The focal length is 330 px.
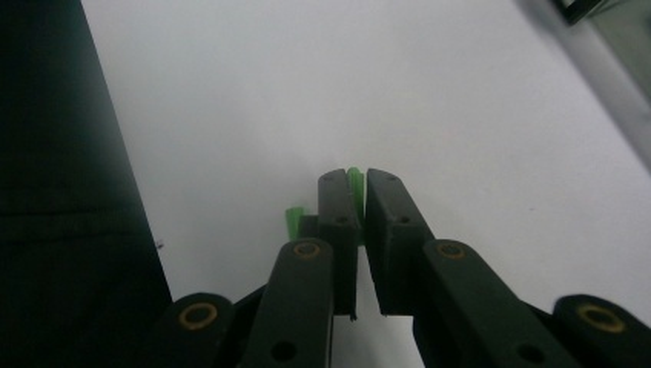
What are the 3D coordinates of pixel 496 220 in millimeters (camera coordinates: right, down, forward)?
(65, 14, 126)

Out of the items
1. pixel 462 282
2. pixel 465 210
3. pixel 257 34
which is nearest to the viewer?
pixel 462 282

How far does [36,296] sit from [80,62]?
0.105 m

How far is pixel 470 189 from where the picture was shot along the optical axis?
0.129 metres

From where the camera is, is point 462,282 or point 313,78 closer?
point 462,282

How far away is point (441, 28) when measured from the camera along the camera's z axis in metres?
0.143

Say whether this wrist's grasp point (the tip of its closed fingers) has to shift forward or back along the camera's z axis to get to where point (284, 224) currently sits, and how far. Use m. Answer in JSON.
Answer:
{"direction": "forward", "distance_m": 0.019}

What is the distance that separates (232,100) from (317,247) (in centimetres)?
9.4

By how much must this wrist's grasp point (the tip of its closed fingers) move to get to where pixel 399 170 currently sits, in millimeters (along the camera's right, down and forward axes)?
(21, -12, 20)

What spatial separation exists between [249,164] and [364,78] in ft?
0.198

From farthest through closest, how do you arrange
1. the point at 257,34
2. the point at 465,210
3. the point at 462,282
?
1. the point at 257,34
2. the point at 465,210
3. the point at 462,282

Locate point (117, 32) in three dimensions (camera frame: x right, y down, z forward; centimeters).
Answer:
(-9.7, -7.1, 15.5)

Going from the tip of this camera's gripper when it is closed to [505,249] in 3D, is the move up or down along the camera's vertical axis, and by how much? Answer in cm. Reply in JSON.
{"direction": "down", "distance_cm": 1.8}

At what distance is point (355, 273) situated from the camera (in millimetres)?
79

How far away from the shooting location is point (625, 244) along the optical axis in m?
0.121

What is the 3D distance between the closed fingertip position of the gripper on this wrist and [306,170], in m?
0.030

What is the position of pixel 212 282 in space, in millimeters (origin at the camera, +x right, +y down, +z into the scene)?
(-43, 39, 129)

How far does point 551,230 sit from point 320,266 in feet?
0.337

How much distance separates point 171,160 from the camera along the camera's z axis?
0.461ft

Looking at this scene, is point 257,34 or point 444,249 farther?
point 257,34

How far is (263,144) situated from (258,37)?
5.0 cm

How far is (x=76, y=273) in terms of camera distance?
0.136 metres

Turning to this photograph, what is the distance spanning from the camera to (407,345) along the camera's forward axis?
12.0 cm

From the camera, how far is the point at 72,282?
0.444ft

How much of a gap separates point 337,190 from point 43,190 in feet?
0.432

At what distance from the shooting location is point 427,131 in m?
0.135
